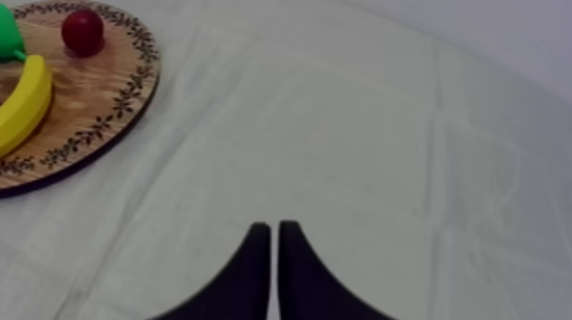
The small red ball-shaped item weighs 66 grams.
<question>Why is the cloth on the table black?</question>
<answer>The cloth isn't black; it is a whitish, pale grey color.</answer>
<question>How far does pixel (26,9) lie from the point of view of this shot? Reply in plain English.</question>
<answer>It's roughly 44.2 cm from the lens.</answer>
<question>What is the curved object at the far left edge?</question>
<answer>A yellow banana, likely a toy</answer>
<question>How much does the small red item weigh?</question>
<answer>66 grams</answer>
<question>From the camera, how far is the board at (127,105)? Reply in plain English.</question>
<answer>35.4 cm, roughly.</answer>
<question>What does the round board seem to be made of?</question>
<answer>It seems to be made of wood.</answer>
